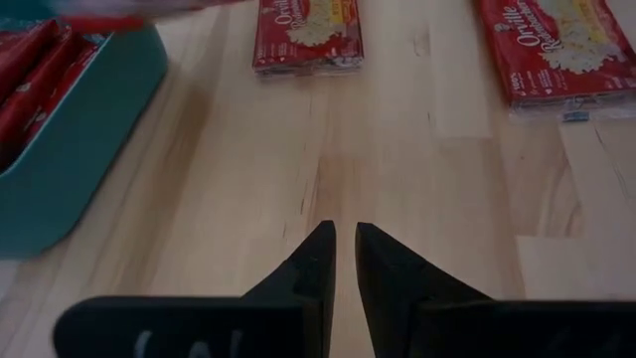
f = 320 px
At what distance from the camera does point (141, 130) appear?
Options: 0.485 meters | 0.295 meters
0.295 meters
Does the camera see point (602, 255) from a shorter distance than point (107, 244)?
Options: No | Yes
Yes
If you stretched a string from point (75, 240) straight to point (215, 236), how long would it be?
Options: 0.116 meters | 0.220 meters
0.116 meters
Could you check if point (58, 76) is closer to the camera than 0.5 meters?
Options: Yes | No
Yes
